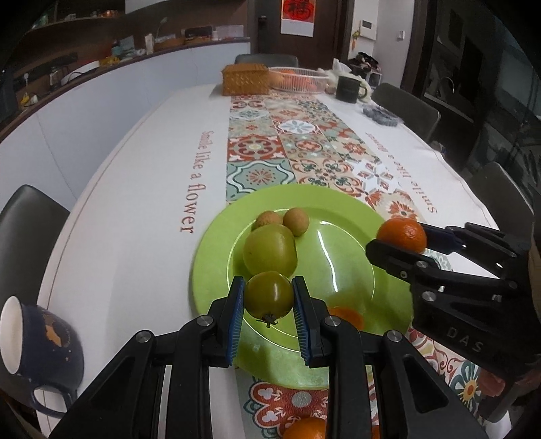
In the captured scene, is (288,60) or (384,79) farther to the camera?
(384,79)

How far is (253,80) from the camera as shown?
1.837 ft

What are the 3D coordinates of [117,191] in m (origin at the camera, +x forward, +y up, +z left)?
(0.276, 0.062, 0.249)

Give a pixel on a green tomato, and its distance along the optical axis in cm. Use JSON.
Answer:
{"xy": [268, 293], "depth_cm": 10.0}

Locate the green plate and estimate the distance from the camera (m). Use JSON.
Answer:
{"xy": [355, 209], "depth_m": 0.232}

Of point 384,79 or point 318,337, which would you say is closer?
point 318,337

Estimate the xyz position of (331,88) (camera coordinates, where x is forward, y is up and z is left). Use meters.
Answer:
(0.665, 0.566, -0.252)

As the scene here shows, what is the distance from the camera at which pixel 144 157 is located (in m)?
0.340

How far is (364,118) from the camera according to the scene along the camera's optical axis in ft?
1.698

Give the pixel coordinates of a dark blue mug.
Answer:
[37, 351]

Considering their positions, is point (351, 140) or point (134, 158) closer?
point (134, 158)

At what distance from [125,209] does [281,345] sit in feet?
0.887

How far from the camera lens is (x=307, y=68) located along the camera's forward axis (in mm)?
1673

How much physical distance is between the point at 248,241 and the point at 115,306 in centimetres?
16.0

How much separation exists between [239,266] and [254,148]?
23.9 cm

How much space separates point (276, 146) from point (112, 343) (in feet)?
1.249

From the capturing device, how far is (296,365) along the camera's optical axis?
13.1 cm

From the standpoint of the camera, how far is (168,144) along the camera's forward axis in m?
0.368

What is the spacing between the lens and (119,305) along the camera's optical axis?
165 millimetres

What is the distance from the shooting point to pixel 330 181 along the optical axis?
0.295m
